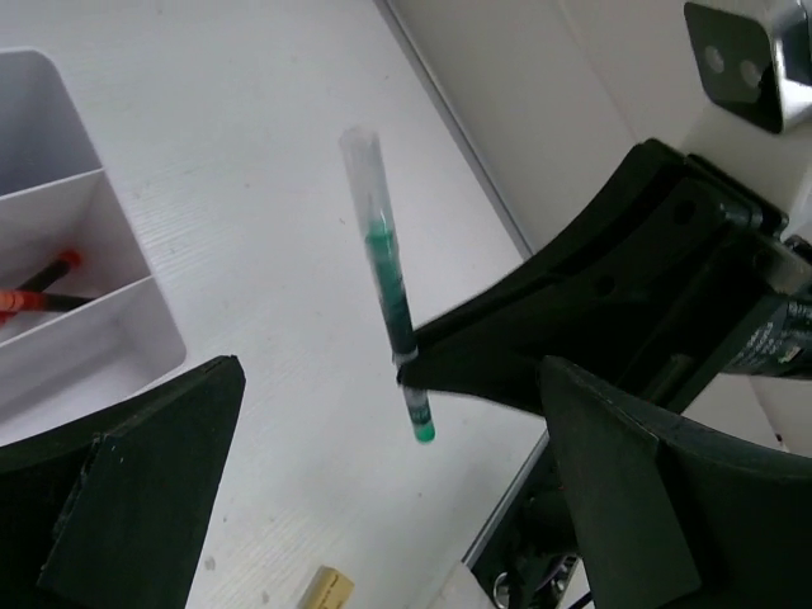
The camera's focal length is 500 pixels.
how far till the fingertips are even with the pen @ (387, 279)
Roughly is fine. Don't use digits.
Three centimetres.
